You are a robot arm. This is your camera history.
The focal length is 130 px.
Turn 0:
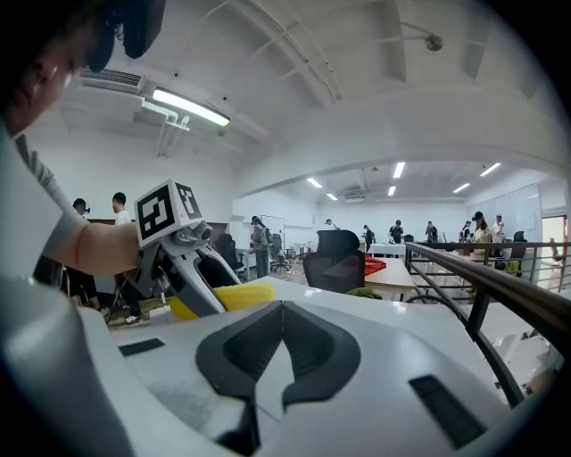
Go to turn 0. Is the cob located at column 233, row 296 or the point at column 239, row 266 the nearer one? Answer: the cob located at column 233, row 296
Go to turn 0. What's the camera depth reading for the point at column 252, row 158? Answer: 290 cm
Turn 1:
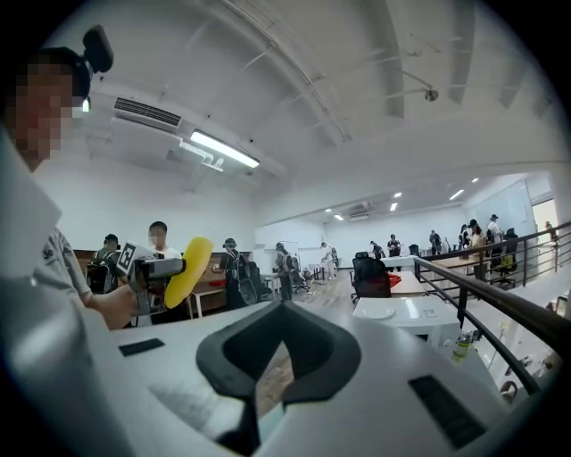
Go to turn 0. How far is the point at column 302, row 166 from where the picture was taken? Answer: 214 cm
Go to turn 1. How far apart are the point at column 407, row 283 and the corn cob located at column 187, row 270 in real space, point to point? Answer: 213 cm
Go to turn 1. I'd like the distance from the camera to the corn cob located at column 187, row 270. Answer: 22 cm
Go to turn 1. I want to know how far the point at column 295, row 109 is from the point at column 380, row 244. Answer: 633 cm
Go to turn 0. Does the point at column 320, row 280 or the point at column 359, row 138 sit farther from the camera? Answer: the point at column 359, row 138
